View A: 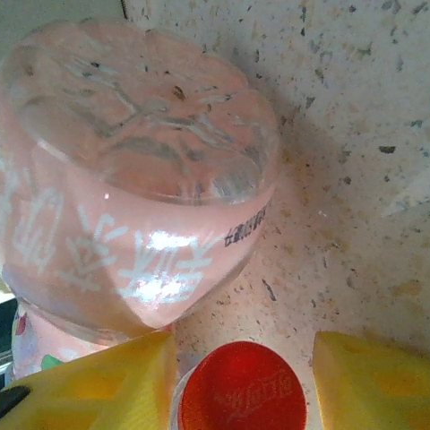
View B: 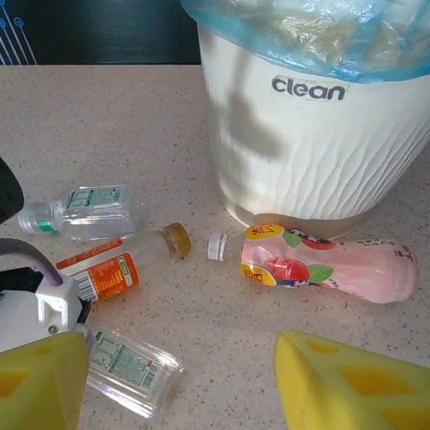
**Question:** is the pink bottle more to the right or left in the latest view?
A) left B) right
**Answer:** B

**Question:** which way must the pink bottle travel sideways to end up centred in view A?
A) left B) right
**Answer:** B

